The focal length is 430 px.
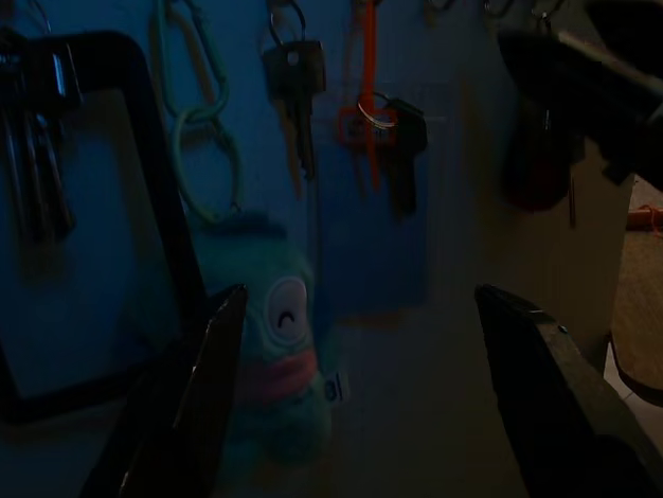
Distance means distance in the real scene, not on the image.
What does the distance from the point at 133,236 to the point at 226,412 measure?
7.8cm

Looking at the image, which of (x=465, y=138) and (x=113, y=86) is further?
(x=465, y=138)

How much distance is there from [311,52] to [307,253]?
84 mm

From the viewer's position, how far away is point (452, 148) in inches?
9.18

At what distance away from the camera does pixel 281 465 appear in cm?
16.4

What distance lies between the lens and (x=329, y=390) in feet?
0.575

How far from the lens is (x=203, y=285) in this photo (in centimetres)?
13.8

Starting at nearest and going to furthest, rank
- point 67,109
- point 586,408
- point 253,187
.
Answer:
point 586,408 < point 67,109 < point 253,187

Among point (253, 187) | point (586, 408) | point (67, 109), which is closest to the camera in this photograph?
point (586, 408)

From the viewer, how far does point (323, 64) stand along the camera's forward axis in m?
0.172

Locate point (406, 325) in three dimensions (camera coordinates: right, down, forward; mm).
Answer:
(40, 42, 235)

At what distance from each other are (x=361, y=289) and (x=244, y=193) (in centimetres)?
7.5

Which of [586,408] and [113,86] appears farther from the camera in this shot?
[113,86]

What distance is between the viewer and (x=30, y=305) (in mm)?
132

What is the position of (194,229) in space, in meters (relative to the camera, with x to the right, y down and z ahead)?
(-0.047, -0.007, 0.147)

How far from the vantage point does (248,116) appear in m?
0.169

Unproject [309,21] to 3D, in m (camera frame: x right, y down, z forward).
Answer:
(-0.009, -0.093, 0.176)

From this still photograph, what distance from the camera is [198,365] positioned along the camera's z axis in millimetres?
80

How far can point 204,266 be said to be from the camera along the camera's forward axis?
0.462 feet

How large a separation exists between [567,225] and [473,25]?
0.163 metres

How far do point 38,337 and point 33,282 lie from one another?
0.058ft

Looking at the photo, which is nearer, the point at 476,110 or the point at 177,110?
the point at 177,110

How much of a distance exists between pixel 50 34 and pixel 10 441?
127 mm
